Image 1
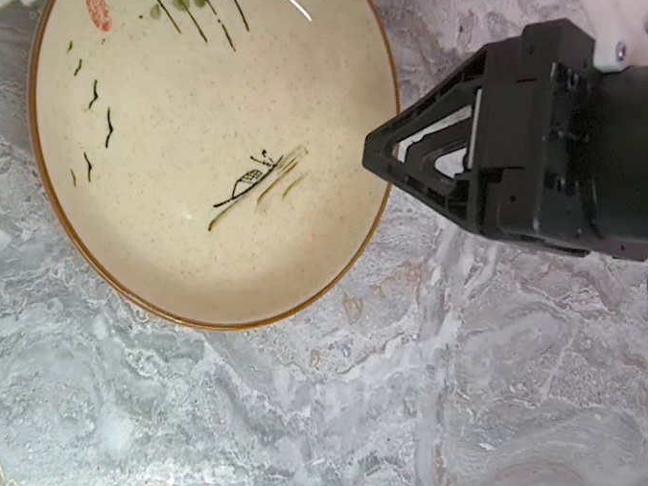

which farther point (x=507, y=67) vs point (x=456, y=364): point (x=456, y=364)
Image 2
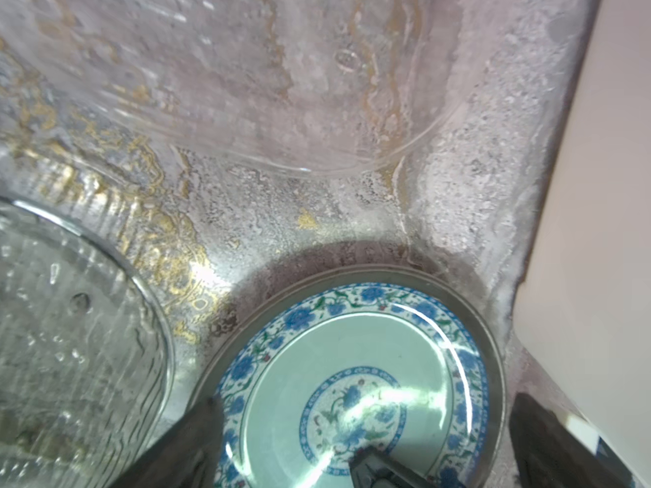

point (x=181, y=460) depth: 8.3 centimetres
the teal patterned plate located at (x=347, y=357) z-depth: 16.2 centimetres
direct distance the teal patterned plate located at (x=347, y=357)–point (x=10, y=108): 14.5 centimetres
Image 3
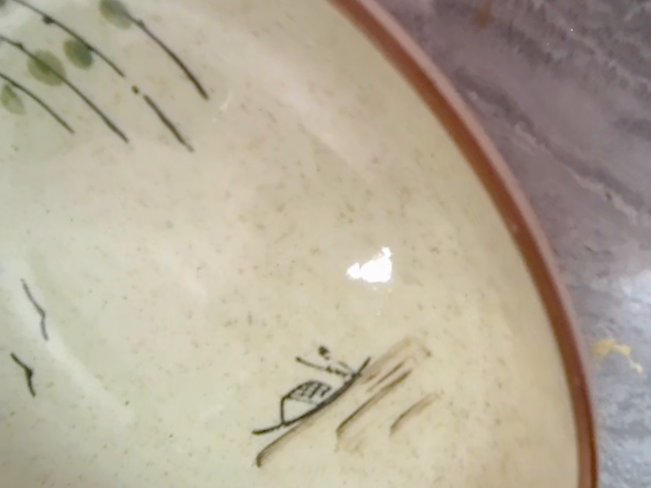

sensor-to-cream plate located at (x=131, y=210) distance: 15.2 centimetres
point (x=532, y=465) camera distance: 11.3 centimetres
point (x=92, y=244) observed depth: 16.3 centimetres
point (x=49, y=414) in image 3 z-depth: 19.0 centimetres
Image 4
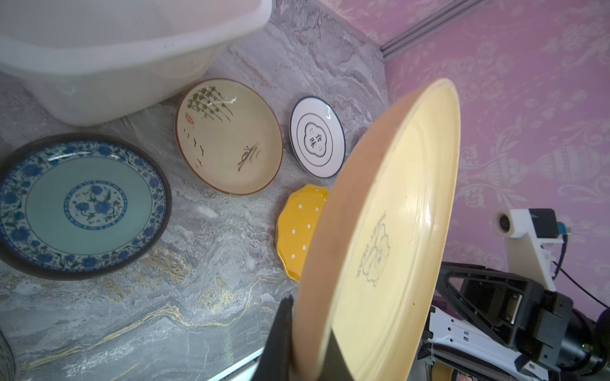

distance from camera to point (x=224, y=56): 38.1 centimetres
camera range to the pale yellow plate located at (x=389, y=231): 15.7 centimetres
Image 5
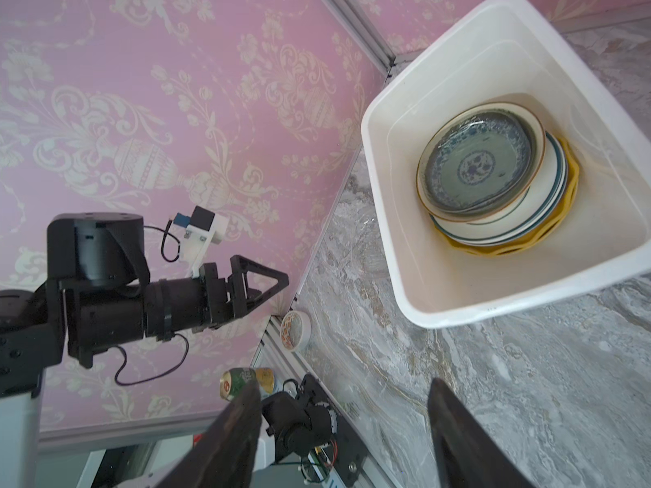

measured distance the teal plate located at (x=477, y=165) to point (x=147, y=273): 44.7 centimetres
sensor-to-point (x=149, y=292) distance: 30.4 centimetres
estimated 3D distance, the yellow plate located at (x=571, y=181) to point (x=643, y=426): 25.2 centimetres
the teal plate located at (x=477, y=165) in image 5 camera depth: 39.5 centimetres
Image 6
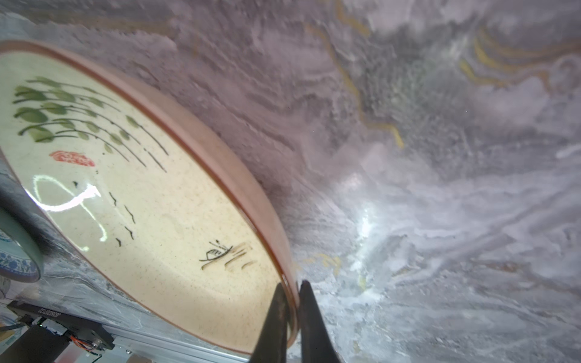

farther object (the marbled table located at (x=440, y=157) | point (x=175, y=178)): point (x=175, y=178)
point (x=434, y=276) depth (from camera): 12.8 centimetres
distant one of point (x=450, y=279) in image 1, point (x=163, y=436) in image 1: point (x=450, y=279) in image 1
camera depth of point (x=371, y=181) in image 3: 12.0 centimetres
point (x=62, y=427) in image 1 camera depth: 27.9 centimetres
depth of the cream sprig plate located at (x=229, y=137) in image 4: 36.4 centimetres
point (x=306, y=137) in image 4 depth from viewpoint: 48.3 centimetres
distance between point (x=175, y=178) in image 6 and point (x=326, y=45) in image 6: 9.8 centimetres
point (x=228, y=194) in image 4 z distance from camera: 32.7 centimetres
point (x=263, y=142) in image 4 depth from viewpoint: 40.3 centimetres
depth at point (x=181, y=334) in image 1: 30.8 centimetres
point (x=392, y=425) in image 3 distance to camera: 14.5 centimetres
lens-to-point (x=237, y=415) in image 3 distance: 16.9 centimetres
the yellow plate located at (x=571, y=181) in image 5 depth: 31.4 centimetres
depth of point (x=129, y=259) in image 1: 28.4 centimetres
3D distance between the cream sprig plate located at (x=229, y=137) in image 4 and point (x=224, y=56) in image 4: 13.9 centimetres
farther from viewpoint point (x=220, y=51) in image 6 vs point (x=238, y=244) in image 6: point (x=238, y=244) in image 6
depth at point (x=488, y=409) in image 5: 36.1 centimetres
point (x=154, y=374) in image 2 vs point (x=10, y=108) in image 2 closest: point (x=10, y=108) in image 2
